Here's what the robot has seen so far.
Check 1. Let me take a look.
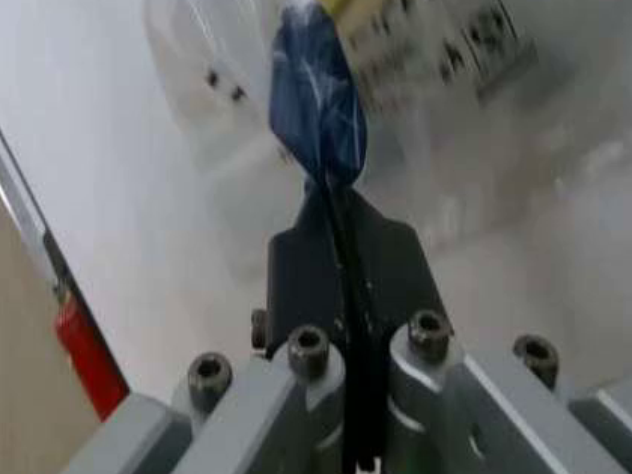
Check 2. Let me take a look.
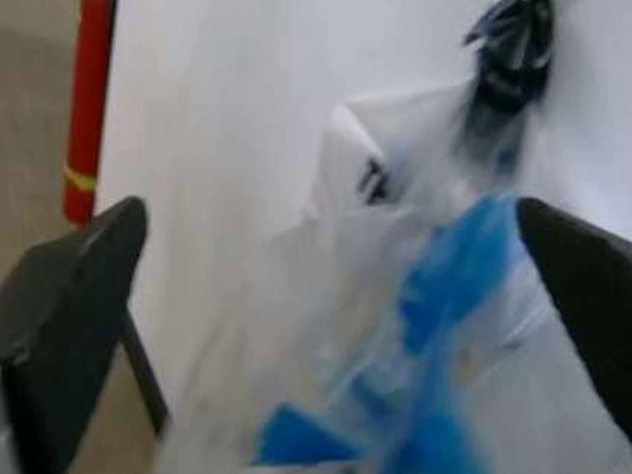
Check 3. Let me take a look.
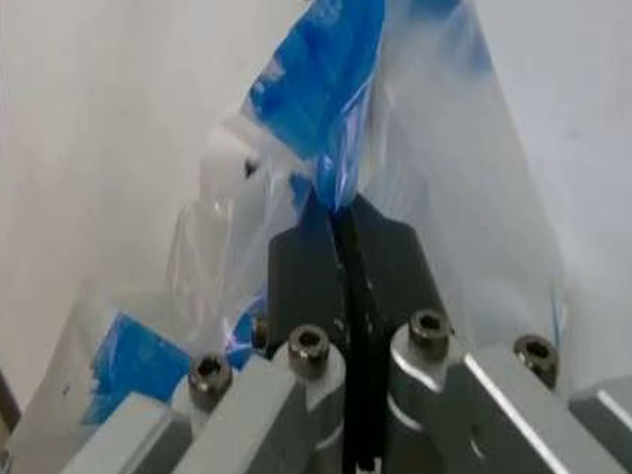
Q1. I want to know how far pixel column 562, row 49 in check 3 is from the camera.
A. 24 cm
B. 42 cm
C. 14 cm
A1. A

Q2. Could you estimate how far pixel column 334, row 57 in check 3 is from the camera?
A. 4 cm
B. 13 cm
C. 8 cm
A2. B

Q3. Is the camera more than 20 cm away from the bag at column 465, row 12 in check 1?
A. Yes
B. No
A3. A

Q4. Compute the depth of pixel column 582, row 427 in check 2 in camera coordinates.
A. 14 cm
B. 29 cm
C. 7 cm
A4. B

